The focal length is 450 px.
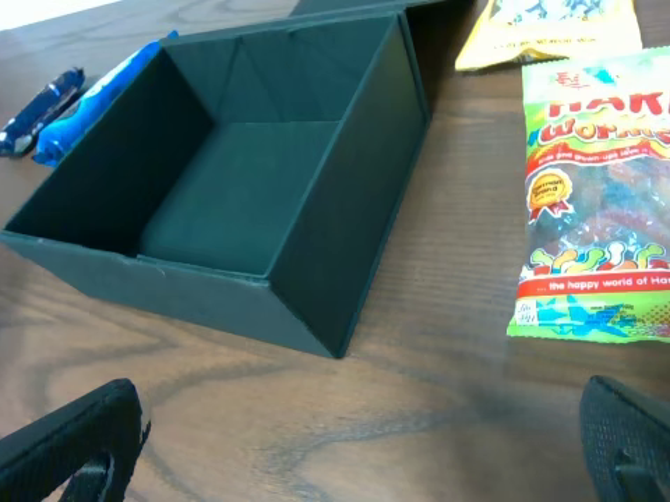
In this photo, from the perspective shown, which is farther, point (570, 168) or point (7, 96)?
point (7, 96)

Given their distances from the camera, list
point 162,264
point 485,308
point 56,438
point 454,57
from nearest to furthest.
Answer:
point 56,438
point 162,264
point 485,308
point 454,57

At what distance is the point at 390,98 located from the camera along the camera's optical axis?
251 mm

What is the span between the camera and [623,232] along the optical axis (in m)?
0.20

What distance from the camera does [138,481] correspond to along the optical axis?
234mm

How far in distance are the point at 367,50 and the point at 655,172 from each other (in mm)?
173

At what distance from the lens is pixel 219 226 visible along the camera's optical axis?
324 millimetres

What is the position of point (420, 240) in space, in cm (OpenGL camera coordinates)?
(4.9, 0.6, -25.7)

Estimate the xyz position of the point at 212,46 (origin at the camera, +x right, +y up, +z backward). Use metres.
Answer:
(-0.088, 0.147, -0.327)

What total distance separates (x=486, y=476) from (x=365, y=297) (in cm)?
10.4

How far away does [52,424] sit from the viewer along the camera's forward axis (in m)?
0.08

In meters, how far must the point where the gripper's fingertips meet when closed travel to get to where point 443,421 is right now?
0.12

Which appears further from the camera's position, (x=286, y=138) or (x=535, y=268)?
(x=286, y=138)

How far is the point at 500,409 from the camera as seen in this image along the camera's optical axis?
0.19 m

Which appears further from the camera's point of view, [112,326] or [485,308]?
[112,326]

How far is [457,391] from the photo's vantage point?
20.3 centimetres

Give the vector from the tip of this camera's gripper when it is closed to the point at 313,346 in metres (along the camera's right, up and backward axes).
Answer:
(-0.014, -0.013, -0.130)

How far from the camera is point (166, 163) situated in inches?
14.25

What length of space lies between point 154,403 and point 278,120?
0.746ft

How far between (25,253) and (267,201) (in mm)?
147

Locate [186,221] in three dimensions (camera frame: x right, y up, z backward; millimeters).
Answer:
(-110, 22, -342)

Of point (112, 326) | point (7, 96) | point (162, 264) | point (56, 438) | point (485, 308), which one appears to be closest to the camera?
point (56, 438)

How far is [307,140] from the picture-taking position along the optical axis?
13.56 inches

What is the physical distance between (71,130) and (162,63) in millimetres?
139

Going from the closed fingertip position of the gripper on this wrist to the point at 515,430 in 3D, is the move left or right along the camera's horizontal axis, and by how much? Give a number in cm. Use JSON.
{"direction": "right", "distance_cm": 7.2}

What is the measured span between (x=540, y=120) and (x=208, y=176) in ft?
0.80

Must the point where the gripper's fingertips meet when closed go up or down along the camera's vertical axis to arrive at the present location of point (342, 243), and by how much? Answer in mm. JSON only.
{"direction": "up", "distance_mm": 38}
